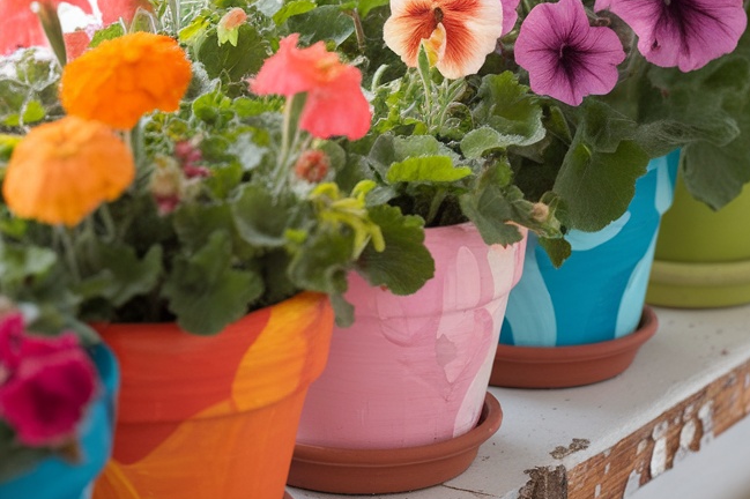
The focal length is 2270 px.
Prompt: Is the spot at pixel (570,162) located more distant from the camera compared to the spot at pixel (91,73)? (Y/N)
Response: Y

Prompt: Estimate, in the real 3D scene, the distance from the spot at pixel (570,162) to the terracotta flower pot @ (202,440). Answer in m. No need to be exact.
Response: 0.3

Prompt: At what distance from the camera does the terracotta flower pot @ (202,440) appear (m)? No need to be exact.
Response: 1.2

Prompt: depth of the pink painted flower pot @ (413,354)
Answer in m. No need to be exact.
Response: 1.3

Prompt: How far is the teal flower pot @ (589,287) from where the picture was taken (m)? No need to be exact.
Response: 1.4

Prompt: Next, the distance between the teal flower pot @ (589,287) and the pink painted flower pot @ (413,354). Answer in m. No need to be exact.
Response: 0.2

